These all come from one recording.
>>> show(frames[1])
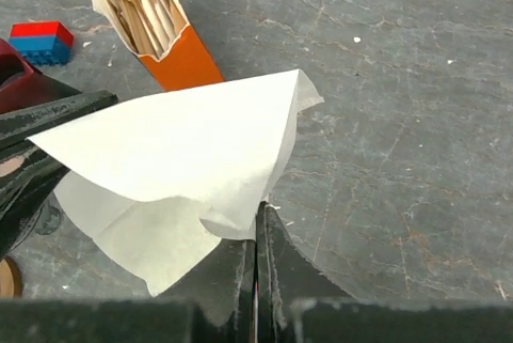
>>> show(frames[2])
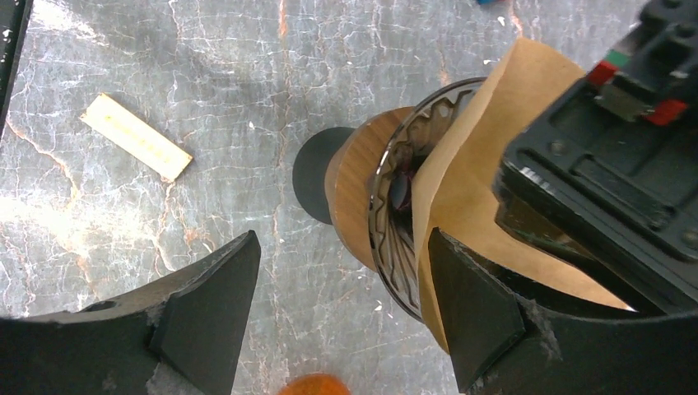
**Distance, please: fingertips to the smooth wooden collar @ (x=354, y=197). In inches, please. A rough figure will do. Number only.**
2

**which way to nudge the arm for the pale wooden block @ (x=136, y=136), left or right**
left

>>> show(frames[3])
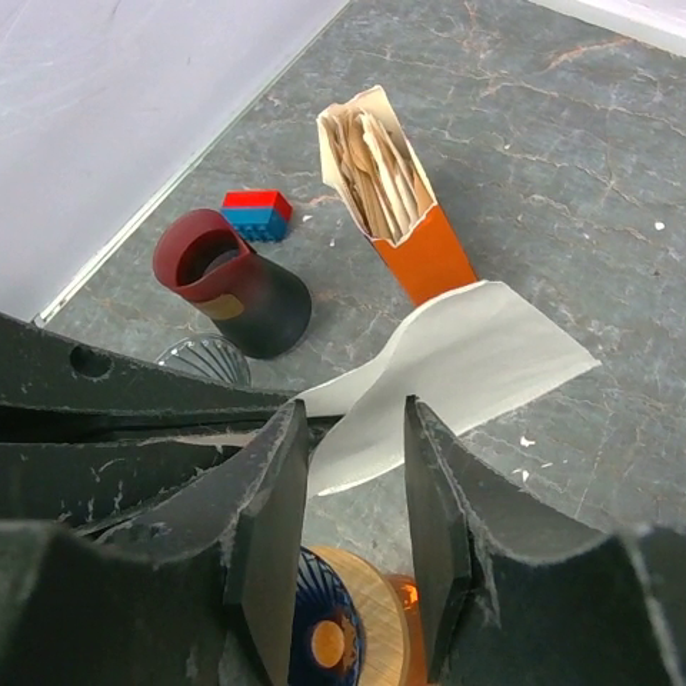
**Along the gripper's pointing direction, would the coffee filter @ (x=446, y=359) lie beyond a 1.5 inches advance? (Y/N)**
N

